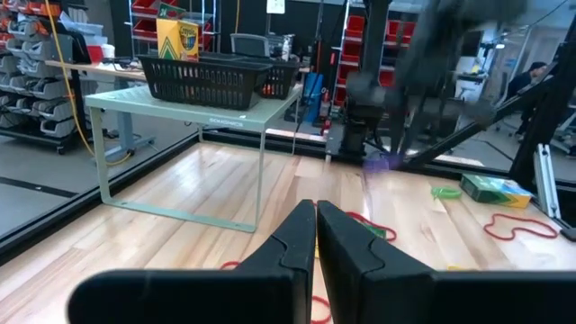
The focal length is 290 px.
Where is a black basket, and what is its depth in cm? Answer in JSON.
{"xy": [202, 84], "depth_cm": 35.5}
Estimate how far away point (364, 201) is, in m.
0.509
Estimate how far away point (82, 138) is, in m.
2.384
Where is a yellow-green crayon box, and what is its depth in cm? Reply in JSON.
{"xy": [176, 31], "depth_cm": 35.7}
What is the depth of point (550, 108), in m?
0.564
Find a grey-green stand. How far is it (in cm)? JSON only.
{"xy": [130, 100], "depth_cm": 36.0}
